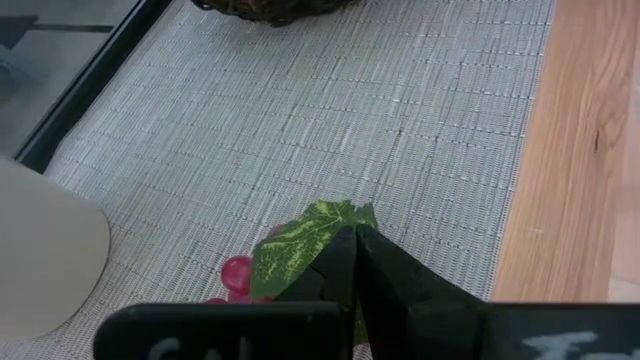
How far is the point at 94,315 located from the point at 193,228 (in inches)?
3.20

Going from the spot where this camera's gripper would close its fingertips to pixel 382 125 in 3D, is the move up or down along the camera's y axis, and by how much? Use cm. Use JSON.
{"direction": "up", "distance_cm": 5.4}

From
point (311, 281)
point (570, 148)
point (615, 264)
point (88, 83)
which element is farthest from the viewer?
point (88, 83)

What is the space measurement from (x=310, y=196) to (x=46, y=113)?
27.9 cm

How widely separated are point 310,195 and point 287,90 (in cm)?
8.9

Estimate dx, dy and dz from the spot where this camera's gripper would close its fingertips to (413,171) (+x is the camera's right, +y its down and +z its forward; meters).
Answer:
(0.039, -0.026, 0.068)

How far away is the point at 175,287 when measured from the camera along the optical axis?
191mm

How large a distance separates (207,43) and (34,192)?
185 mm

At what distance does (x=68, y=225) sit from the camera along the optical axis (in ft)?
0.64

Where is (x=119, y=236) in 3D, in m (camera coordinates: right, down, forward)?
(-0.141, 0.037, 0.223)

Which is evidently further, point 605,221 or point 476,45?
point 476,45

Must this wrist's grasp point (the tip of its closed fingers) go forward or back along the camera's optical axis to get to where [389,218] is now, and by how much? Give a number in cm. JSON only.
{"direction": "forward", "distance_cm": 6.0}

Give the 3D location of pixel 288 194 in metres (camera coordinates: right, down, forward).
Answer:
(-0.021, 0.007, 0.196)

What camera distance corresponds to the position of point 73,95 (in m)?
0.30

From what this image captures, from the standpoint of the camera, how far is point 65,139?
0.30 meters

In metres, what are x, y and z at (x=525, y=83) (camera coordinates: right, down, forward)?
(0.114, -0.056, 0.180)

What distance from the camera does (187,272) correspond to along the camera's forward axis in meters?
0.19

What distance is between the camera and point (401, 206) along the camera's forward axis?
17.1 cm

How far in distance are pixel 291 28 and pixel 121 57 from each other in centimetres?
18.6

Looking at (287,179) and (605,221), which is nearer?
(605,221)

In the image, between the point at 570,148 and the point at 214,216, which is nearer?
the point at 570,148

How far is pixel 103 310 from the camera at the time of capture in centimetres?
20.0

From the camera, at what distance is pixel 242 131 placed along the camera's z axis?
0.23 m

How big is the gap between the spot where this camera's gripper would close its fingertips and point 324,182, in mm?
85

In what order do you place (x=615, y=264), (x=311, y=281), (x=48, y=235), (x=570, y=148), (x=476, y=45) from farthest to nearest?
(x=476, y=45) > (x=48, y=235) > (x=570, y=148) > (x=615, y=264) > (x=311, y=281)

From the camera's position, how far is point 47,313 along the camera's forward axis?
191 millimetres

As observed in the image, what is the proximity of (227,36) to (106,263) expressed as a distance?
20.9 centimetres
